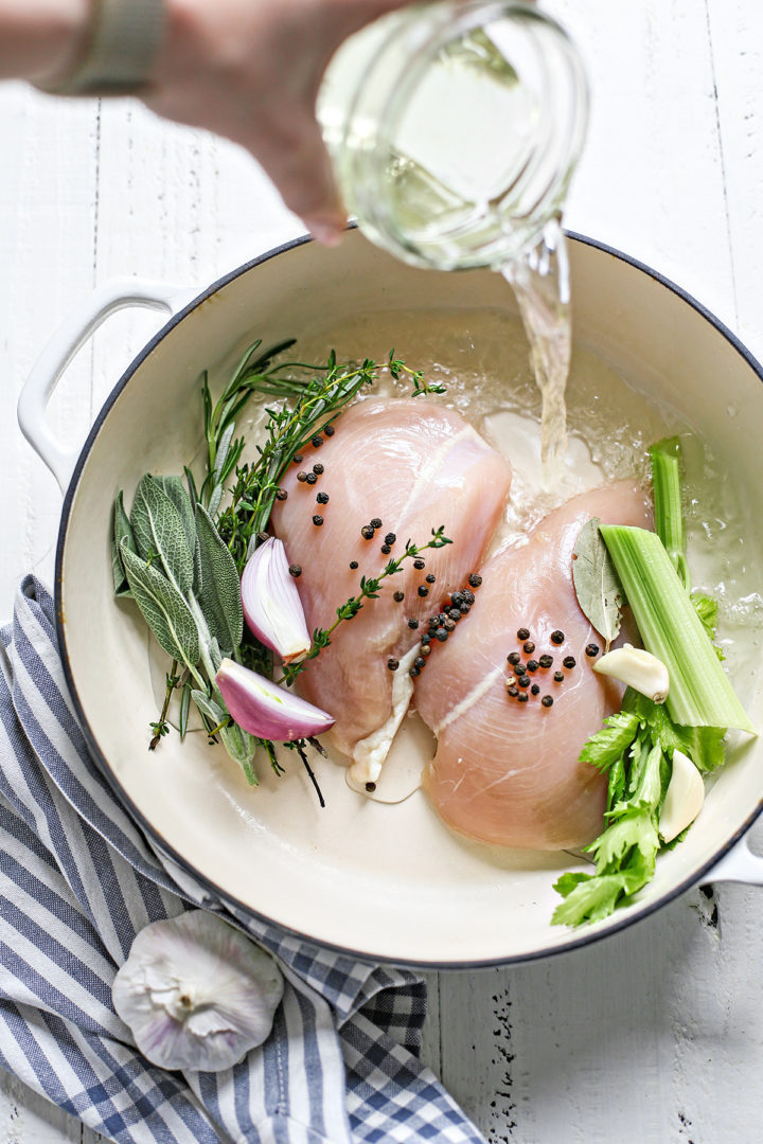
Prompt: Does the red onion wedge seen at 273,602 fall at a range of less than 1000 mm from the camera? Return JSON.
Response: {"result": true}

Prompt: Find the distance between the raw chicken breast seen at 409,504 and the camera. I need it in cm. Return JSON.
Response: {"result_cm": 60.4}

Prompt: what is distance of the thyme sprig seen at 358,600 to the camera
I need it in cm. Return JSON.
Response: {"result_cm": 58.4}

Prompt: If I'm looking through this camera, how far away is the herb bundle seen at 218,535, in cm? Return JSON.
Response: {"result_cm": 59.8}

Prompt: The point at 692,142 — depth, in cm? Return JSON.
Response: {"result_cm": 67.0}

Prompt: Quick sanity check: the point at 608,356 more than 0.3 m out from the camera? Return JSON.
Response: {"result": true}

